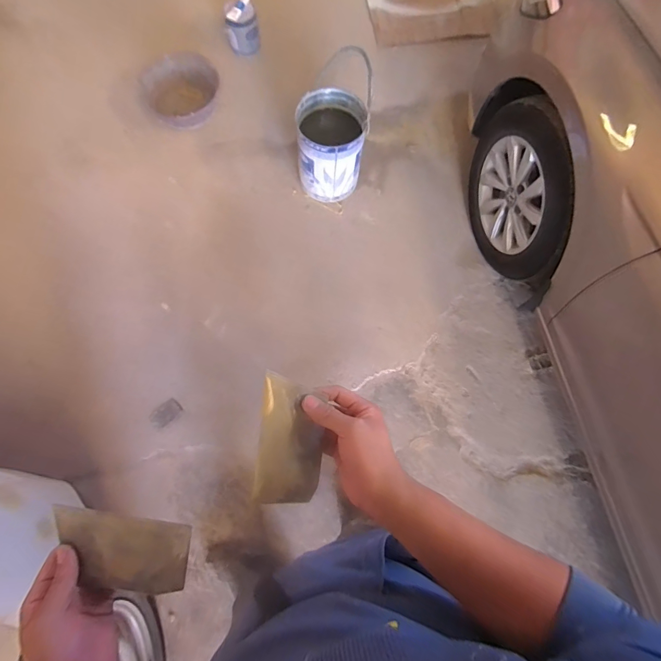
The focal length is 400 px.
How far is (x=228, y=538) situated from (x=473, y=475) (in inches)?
36.87

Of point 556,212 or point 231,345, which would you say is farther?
point 231,345

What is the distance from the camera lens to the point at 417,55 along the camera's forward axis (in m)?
2.00

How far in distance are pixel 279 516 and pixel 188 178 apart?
147.9 centimetres

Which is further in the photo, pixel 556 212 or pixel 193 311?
pixel 193 311

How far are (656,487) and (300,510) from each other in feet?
3.75

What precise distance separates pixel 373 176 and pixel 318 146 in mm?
409

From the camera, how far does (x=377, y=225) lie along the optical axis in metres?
1.72

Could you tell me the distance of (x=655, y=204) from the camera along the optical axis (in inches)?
36.85

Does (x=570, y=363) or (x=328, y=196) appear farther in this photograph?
(x=328, y=196)

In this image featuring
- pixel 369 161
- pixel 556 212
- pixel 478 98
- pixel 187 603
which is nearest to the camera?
pixel 556 212

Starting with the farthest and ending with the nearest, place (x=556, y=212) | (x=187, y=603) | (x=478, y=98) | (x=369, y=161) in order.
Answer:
(x=369, y=161) → (x=478, y=98) → (x=187, y=603) → (x=556, y=212)

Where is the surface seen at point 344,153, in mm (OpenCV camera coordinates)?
(54, -665, 1500)

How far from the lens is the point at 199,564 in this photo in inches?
56.86

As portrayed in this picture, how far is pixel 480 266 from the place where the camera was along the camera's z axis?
1.74m

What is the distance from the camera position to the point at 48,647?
14.03 inches

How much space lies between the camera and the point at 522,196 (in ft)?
4.64

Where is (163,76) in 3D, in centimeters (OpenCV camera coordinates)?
(-74.4, -113.2, 177.9)

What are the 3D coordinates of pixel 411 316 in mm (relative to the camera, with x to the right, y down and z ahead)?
(331, -59, 1642)

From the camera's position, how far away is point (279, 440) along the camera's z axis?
439mm

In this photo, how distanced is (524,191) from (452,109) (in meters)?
0.77

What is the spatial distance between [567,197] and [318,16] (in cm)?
156.5

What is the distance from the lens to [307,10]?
6.417ft
